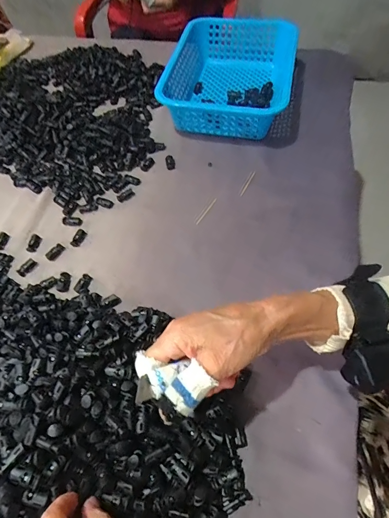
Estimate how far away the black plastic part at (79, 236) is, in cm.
50.0
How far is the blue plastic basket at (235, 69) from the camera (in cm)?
62.5
